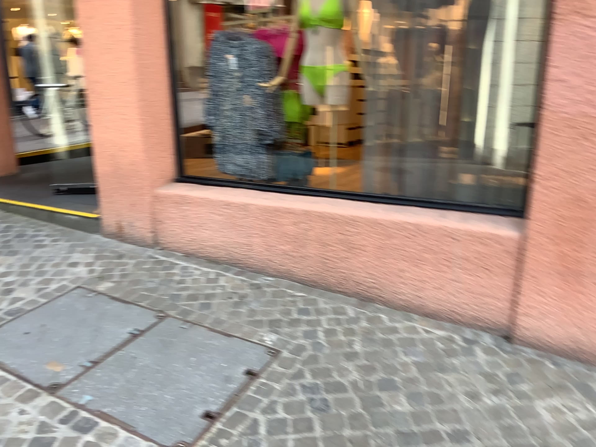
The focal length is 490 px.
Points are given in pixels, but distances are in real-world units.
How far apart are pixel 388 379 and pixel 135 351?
1.19 metres

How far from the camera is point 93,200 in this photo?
4258 millimetres

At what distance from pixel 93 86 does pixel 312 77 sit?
4.97 ft

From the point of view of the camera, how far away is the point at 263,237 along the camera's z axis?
3.09 metres

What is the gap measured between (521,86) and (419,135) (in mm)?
584

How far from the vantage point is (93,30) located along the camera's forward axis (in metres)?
3.31

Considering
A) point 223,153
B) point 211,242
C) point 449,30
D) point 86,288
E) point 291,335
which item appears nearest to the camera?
point 291,335

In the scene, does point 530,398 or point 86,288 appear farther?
point 86,288

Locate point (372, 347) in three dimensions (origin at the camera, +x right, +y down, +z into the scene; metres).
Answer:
(0.39, 0.60, 2.40)

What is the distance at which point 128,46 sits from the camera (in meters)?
3.19

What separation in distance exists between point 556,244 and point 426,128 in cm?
99

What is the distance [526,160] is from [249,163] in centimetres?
183

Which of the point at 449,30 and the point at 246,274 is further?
the point at 246,274

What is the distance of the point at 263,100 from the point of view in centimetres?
359

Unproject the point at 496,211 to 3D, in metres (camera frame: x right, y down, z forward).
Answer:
(1.09, -0.06, 2.65)

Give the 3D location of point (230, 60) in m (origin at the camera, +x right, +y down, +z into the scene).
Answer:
(-0.45, -1.18, 3.56)

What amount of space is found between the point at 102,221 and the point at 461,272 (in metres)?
2.67

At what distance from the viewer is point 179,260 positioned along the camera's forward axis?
335cm

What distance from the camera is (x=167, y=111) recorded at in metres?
3.43

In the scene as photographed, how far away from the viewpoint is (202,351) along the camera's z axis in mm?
2369

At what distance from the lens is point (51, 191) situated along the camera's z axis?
4543 mm

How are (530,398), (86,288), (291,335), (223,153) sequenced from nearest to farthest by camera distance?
(530,398)
(291,335)
(86,288)
(223,153)

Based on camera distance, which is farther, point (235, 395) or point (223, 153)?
point (223, 153)
